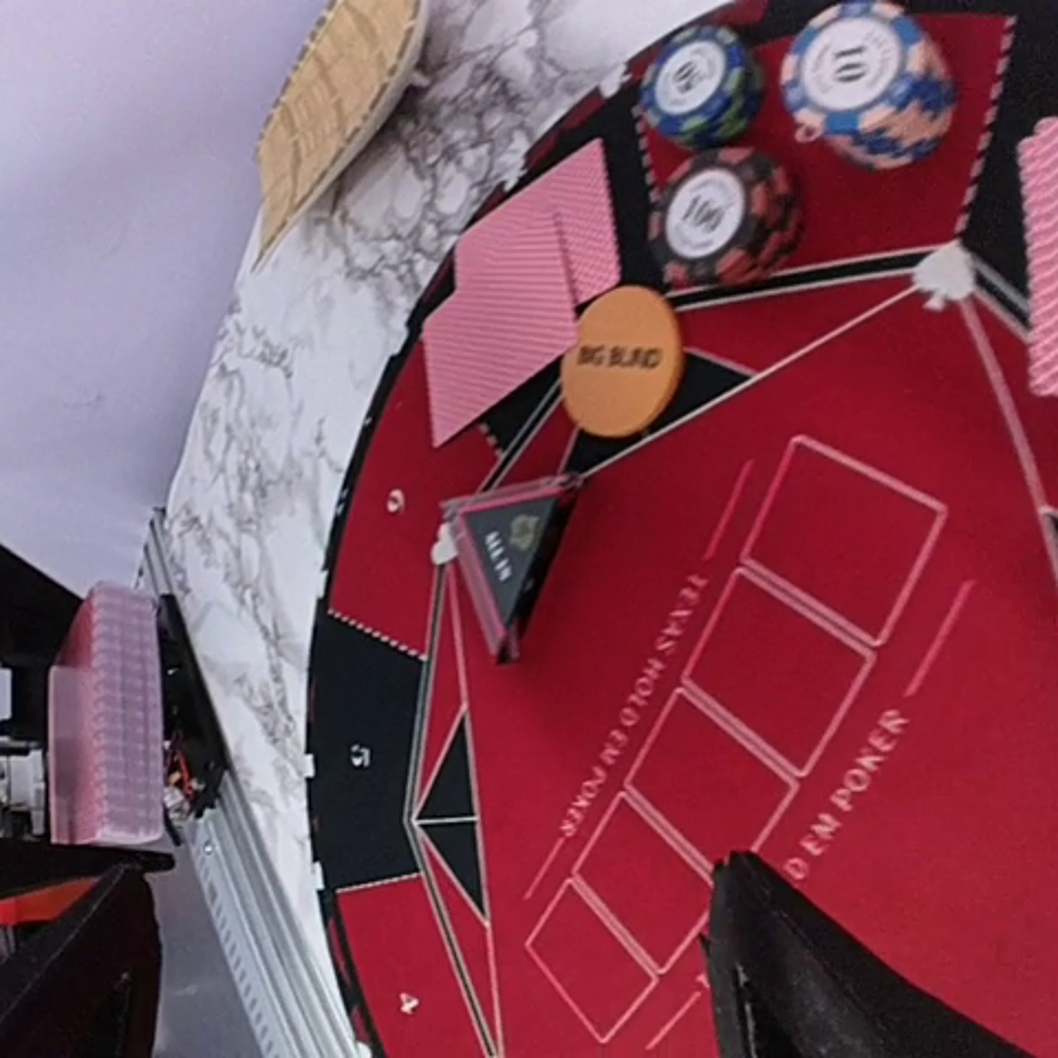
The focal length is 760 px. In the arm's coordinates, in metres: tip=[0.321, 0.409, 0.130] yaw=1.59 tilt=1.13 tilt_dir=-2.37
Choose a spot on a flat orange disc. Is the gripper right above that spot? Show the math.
Flat orange disc: at (622, 360)
Going straight down, the gripper lands at: (824, 807)
Gap right in the image ≈ -0.048 m
Gap up in the image ≈ 0.133 m
Image right, in the arm's axes = (cos(yaw), sin(yaw)) = (cos(1.59), sin(1.59)) = (-0.019, 1.000)
Image up, in the arm's axes = (-sin(yaw), cos(yaw)) = (-1.000, -0.019)
Move = gap right × image right + gap up × image up = -0.048 × (-0.019, 1.000) + 0.133 × (-1.000, -0.019) = (-0.132, -0.051) m
Target = tip + move = (0.321, 0.409) + (-0.132, -0.051) = (0.189, 0.358) m
Distance to move = √((-0.132)² + (-0.051)²) = 0.142 m
Lined up (within 0.02 m)? 0.142 ≥ 0.02, so no
